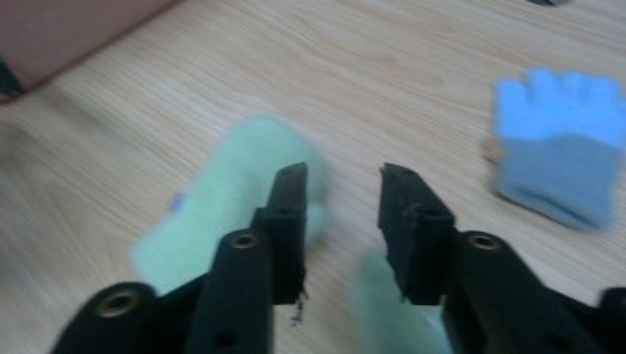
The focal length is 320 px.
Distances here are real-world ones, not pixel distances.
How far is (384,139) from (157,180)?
14.6 centimetres

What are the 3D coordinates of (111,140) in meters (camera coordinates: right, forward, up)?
(-0.135, 0.215, 0.024)

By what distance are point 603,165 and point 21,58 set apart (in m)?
0.377

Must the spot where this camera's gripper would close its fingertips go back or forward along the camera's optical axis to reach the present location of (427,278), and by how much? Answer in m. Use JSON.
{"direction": "back", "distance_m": 0.041}

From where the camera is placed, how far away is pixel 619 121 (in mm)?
200

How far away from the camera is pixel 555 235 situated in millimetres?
175

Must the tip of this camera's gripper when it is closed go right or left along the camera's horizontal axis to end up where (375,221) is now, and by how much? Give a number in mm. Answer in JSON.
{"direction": "right", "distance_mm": 27}

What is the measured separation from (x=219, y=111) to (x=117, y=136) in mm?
70

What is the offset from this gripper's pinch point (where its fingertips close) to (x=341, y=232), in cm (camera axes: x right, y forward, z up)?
(0.7, 6.6, -2.4)

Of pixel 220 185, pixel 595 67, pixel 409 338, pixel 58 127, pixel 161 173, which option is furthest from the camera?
pixel 595 67

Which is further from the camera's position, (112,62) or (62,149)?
(112,62)

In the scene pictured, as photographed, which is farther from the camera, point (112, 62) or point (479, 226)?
point (112, 62)

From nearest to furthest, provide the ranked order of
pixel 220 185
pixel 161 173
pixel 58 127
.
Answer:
pixel 220 185 < pixel 161 173 < pixel 58 127

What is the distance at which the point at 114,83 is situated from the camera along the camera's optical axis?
243mm

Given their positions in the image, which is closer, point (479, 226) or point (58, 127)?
point (479, 226)

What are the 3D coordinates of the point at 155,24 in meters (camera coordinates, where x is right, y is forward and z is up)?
(-0.137, 0.279, 0.134)

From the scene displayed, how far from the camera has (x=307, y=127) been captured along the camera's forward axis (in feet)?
0.712

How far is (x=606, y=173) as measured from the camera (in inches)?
7.02

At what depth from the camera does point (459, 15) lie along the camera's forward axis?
0.279 m

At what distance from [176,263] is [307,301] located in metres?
0.067

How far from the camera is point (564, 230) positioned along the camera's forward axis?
0.176m

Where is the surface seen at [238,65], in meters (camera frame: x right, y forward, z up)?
(-0.058, 0.250, 0.087)

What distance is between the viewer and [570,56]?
0.817ft

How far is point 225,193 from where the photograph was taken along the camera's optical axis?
0.170 metres

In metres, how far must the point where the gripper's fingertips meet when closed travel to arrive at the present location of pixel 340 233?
0.071

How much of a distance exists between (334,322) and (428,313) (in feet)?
0.149
